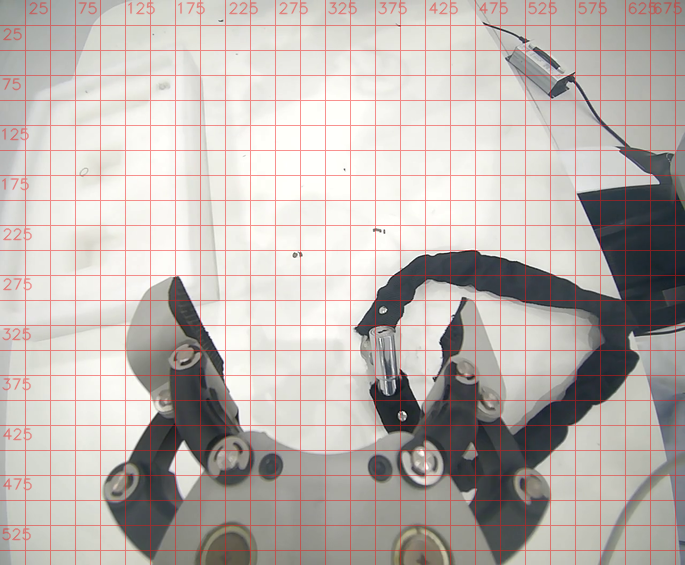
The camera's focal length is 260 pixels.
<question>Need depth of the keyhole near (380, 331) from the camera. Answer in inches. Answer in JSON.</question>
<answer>{"result_in": 7.2}</answer>
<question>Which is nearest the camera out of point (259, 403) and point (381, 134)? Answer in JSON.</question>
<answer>{"result": "point (259, 403)"}</answer>
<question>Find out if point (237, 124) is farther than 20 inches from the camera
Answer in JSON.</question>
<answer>{"result": false}</answer>
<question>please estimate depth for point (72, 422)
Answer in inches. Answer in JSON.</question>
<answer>{"result_in": 7.9}</answer>
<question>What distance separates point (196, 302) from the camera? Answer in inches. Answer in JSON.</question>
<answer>{"result_in": 8.7}</answer>
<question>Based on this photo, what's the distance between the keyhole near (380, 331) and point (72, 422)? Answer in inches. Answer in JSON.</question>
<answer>{"result_in": 10.6}</answer>
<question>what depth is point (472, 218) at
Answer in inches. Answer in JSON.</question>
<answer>{"result_in": 9.5}</answer>
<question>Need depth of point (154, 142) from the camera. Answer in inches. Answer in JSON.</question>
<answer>{"result_in": 9.7}</answer>
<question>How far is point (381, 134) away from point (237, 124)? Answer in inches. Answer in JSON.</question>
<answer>{"result_in": 6.5}</answer>
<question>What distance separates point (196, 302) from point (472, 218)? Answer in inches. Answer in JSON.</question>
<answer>{"result_in": 10.5}</answer>
